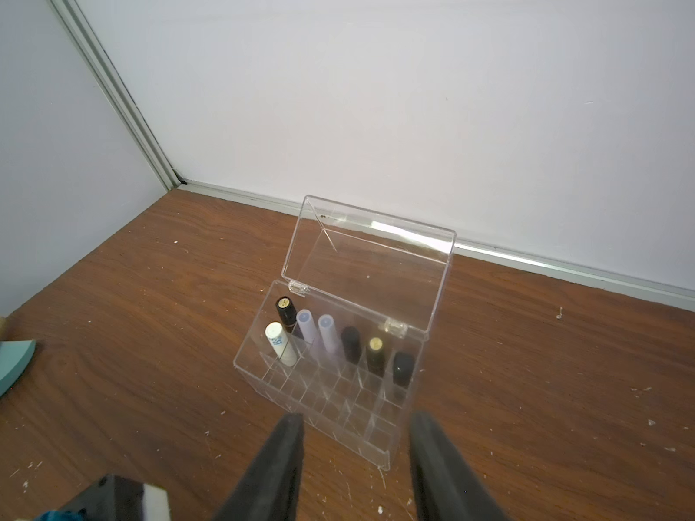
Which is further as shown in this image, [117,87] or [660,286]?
[117,87]

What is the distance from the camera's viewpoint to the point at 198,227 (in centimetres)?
61.4

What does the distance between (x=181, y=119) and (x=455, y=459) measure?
0.697 meters

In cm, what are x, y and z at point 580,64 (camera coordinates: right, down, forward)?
(22.6, -17.8, 28.7)

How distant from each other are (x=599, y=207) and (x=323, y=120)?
38.1cm

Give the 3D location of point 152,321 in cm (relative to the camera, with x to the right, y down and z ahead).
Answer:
(-31.1, 9.1, 45.6)

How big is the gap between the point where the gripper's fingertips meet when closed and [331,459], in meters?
0.257

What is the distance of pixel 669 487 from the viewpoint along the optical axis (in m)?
0.267

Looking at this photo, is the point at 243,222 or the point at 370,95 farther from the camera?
the point at 243,222

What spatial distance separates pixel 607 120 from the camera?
0.305 m

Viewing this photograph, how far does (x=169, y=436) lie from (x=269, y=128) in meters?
0.444

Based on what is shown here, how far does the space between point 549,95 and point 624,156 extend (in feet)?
0.334

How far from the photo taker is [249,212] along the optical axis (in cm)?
63.4

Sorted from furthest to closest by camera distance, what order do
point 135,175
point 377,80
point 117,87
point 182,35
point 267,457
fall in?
point 135,175 > point 117,87 > point 182,35 > point 377,80 > point 267,457

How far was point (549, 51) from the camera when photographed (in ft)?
0.954

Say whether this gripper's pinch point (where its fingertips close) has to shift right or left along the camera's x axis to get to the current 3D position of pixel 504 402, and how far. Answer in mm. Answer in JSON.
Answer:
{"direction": "right", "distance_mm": 175}

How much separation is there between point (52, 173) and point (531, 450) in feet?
2.713

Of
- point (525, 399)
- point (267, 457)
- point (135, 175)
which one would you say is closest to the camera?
point (267, 457)

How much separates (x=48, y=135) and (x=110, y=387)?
43.6 cm

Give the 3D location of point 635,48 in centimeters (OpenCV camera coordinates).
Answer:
(25.7, -17.8, 26.5)

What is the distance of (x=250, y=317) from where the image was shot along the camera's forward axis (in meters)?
0.444

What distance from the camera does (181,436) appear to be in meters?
0.337

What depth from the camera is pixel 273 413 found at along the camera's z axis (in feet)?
1.130

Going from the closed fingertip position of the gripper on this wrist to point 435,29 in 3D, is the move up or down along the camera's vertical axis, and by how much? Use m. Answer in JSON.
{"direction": "up", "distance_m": 0.284}

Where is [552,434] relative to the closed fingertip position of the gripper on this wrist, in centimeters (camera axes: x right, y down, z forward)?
(21.2, 11.7, 20.8)

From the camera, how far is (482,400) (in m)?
0.332
